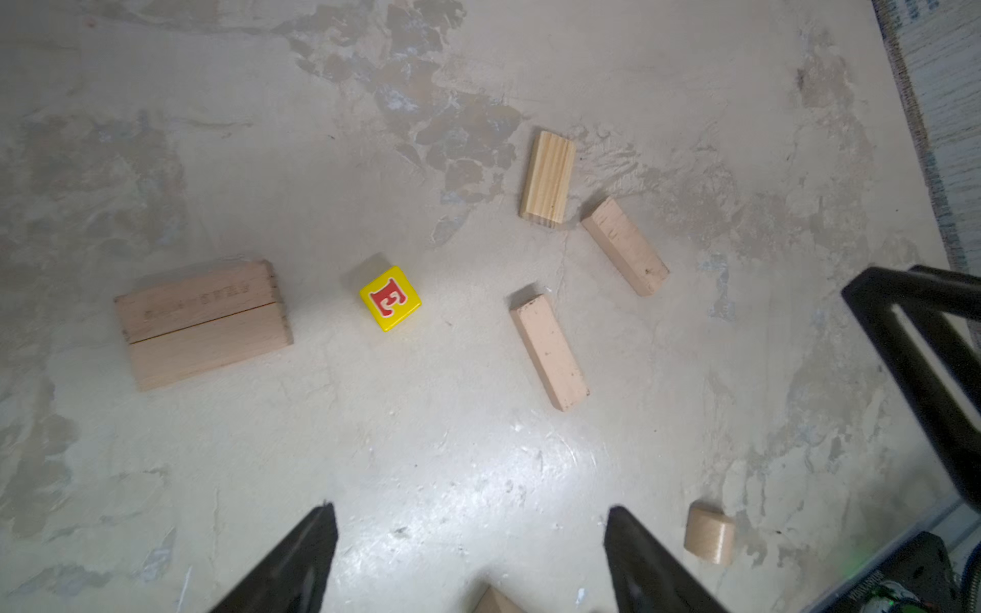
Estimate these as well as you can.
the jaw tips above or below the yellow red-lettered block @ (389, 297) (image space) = below
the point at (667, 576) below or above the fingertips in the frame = below
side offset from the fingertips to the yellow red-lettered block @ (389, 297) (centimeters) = left by 4.8
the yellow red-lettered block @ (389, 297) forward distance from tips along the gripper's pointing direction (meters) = 0.128
